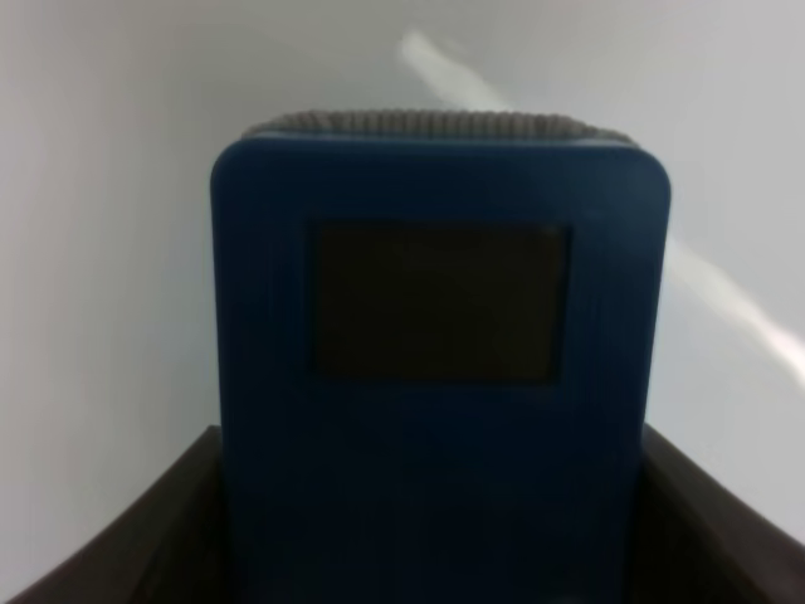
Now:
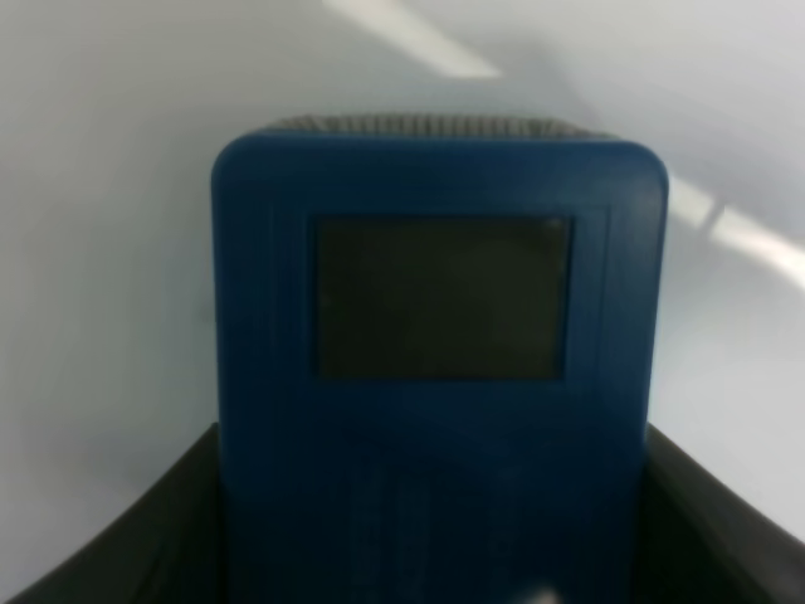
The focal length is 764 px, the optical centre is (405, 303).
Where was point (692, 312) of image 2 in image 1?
[747, 262]
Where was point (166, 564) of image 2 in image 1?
on the gripper
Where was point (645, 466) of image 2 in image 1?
on the gripper
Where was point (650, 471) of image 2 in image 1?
on the gripper
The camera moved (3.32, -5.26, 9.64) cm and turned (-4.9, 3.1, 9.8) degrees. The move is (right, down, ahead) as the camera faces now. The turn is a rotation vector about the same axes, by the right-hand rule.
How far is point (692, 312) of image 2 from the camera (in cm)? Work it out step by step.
Same point in image 1: (747, 262)
Lens distortion: small
Corrected for the turn = (747, 262) rotated by (4.9, -3.1, -9.8) degrees = (685, 144)
Shift in y = 144 − 312 = -168 px
Pixels from centre = 144 − 303 = -159 px
Depth = (focal length × move down − pixels from centre × move ahead) ÷ shift = (764 × (-5.26) − (-159) × 9.64) ÷ (-168) = (-4018.64 − (-1532.76)) ÷ (-168) = -2485.88 ÷ (-168) = 14.8 cm
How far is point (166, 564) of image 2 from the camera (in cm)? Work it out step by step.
Same point in image 1: it moves with the camera, so can't triangulate
Depth by eye ≈ 9.2 cm
